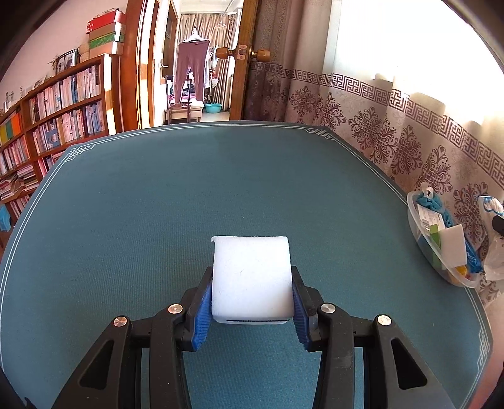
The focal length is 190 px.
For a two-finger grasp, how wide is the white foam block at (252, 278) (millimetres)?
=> 43 mm
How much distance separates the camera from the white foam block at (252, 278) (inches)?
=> 4.0 in
